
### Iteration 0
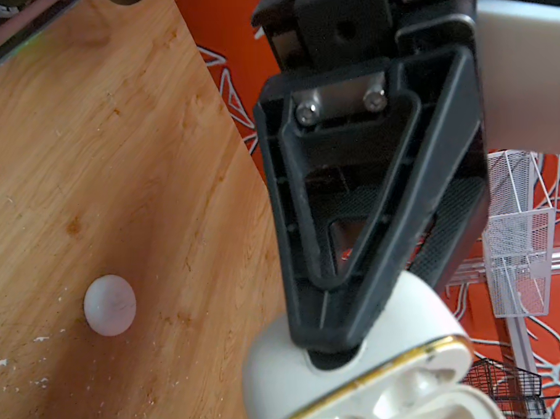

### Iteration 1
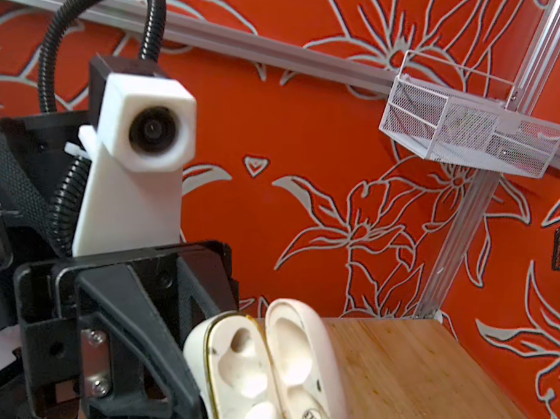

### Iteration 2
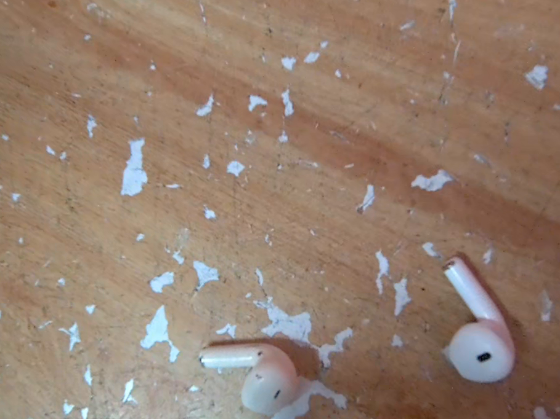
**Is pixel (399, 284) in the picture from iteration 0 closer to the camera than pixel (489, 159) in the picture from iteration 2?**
yes

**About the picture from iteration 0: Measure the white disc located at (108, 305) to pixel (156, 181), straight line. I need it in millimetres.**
160 millimetres

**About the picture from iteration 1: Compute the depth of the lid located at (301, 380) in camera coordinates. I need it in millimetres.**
130 millimetres

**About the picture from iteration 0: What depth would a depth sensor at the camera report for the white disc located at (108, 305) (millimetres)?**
353 millimetres

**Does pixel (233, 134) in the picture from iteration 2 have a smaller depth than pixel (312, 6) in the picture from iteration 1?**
yes

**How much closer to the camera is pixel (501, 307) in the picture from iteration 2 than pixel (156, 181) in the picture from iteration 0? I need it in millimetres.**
352 millimetres

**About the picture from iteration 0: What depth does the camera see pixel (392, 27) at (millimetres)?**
121 millimetres

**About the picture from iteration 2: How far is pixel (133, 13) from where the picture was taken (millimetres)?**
166 millimetres

